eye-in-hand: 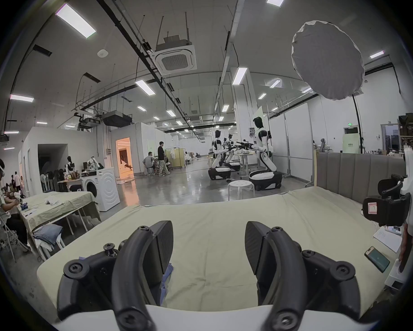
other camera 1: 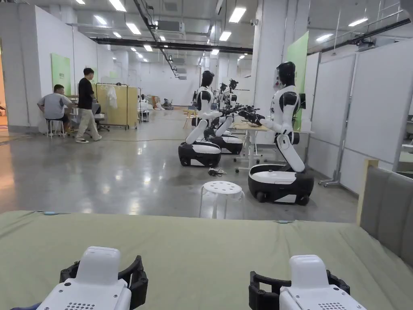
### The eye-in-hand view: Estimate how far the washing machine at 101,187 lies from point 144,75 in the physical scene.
440 cm

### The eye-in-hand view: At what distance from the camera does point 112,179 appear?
233 cm

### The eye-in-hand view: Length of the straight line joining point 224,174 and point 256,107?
420 cm

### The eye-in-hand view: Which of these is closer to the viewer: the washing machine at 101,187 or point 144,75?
the washing machine at 101,187

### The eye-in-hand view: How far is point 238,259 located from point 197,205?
68 cm

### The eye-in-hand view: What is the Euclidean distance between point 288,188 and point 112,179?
384 cm

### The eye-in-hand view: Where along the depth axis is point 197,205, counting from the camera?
107 cm

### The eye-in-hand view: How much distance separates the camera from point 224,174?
401 cm

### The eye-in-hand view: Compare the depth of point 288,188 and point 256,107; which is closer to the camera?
point 288,188

